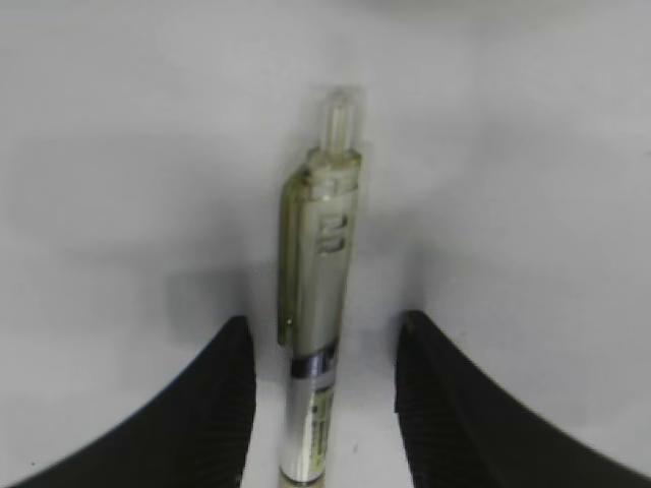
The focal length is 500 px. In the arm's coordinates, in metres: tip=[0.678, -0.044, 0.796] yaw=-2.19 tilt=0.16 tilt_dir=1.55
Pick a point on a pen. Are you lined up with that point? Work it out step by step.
Pen: at (317, 305)
Spot straight below the gripper: (322, 329)
Offset right in the image ≈ 0.000 m
Offset up in the image ≈ 0.014 m
Image right, in the arm's axes = (cos(yaw), sin(yaw)) = (cos(-2.19), sin(-2.19)) = (-0.580, -0.814)
Image up, in the arm's axes = (-sin(yaw), cos(yaw)) = (0.814, -0.580)
Move = offset right · image right + offset up · image up = 0.000 · (-0.580, -0.814) + 0.014 · (0.814, -0.580) = (0.011, -0.008) m
New position = tip + move = (0.678, -0.044) + (0.011, -0.008) = (0.689, -0.052) m
Length of the move = √(0.011² + (-0.008)²) = 0.014 m
Lined up (within 0.02 m)? 0.014 < 0.02, so yes
